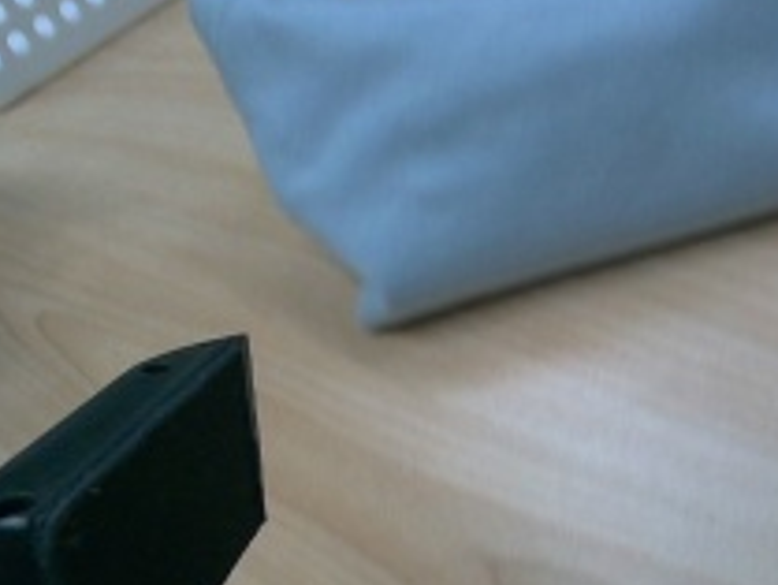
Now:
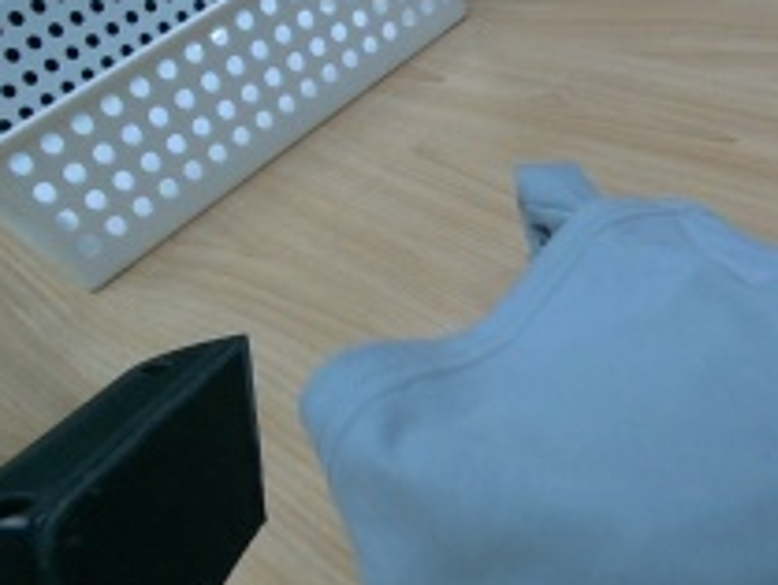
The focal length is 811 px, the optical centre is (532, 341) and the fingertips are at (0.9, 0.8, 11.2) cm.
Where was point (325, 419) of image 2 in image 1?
[211, 0]
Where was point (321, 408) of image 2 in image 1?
out of view
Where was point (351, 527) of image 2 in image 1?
[242, 98]
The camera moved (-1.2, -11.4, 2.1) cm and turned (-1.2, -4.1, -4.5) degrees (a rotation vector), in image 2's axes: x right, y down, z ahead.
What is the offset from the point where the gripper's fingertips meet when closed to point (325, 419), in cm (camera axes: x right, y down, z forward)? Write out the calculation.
Same point in image 1: (211, 0)
Lens distortion: small
Corrected for the turn = (211, 0) rotated by (1.2, 4.1, 4.5) degrees = (301, -33)
Parallax in y = -33 - 419 = -452 px
Pixels from centre = -33 - 341 = -374 px
Depth = (focal length * move down - pixels from centre * move ahead) / parallax = (811 * (-11.4) - (-374) * 2.1) / (-452) = (-9245.4 - (-785.4)) / (-452) = -8460 / (-452) = 18.7 cm
Right of the camera = (x - centre x) * depth / focal length = (325 - 532) * 18.7 / 811 = -4.8 cm
Down from the camera = (y - centre y) * depth / focal length = (419 - 341) * 18.7 / 811 = 1.8 cm
From the fingertips = (right, down, depth) - fingertips = (-4.8, 1.8, 18.7) - (0.9, 0.8, 11.2) = (-5.7, 1.0, 7.5) cm
Would the fingertips close on that exact spot? no
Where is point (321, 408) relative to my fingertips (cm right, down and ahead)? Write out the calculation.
Same point in image 1: out of view, so can't triangulate
Estimated depth ≈ 18.6 cm
Right of the camera = (x - centre x) * depth / focal length = (321 - 532) * 18.6 / 811 = -4.8 cm
Down from the camera = (y - centre y) * depth / focal length = (408 - 341) * 18.6 / 811 = 1.5 cm
From the fingertips = (right, down, depth) - fingertips = (-4.8, 1.5, 18.6) - (0.9, 0.8, 11.2) = (-5.7, 0.7, 7.4) cm
Would the fingertips close on that exact spot? no
